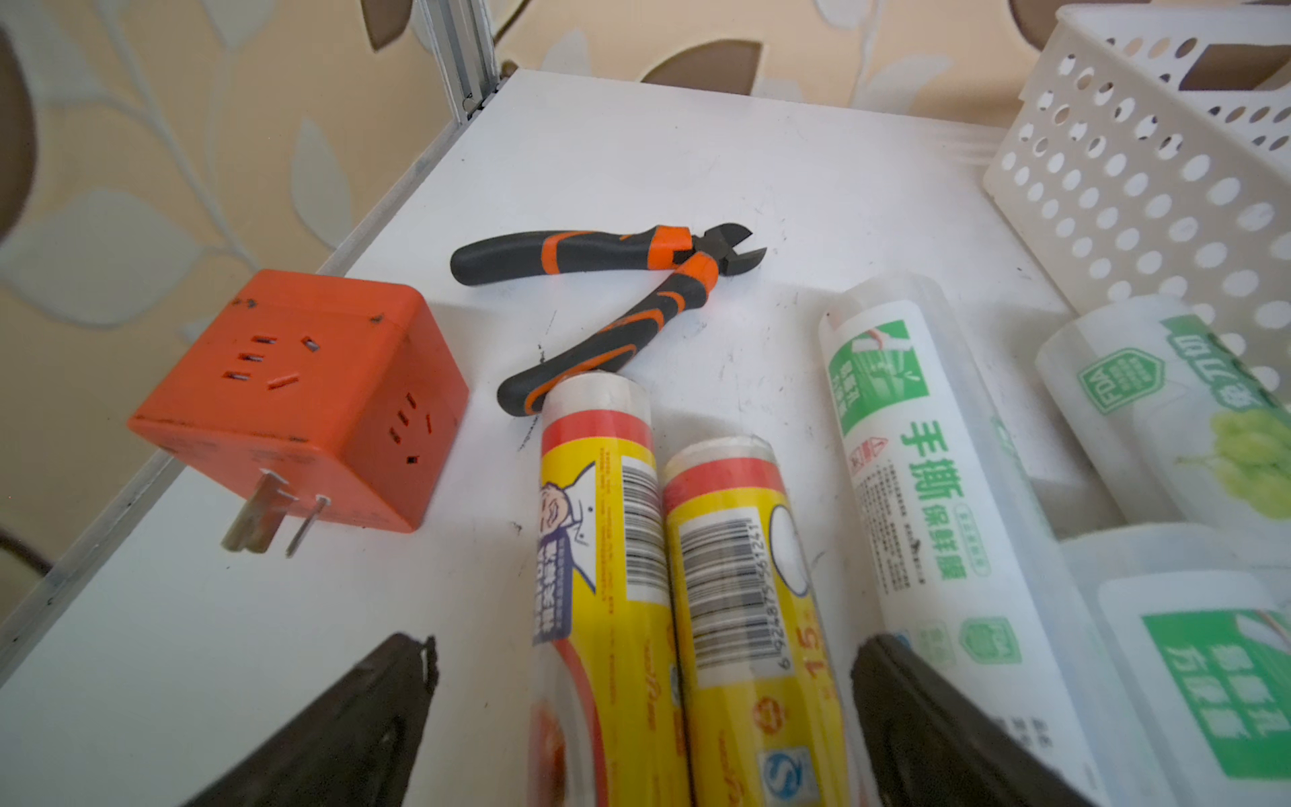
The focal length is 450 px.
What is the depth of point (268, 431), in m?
0.118
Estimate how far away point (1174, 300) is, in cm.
16.7
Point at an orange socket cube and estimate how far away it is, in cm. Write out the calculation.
Pixel: (299, 404)
Edges: (274, 473), (351, 279)
Apparent size = √((351 − 274)² + (473 − 279)²) = 209 px
True size ≈ 5.9 cm
Depth = focal length × true size / apparent size = 450 × 5.9 / 209 = 12.7 cm
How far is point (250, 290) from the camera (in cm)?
14.4
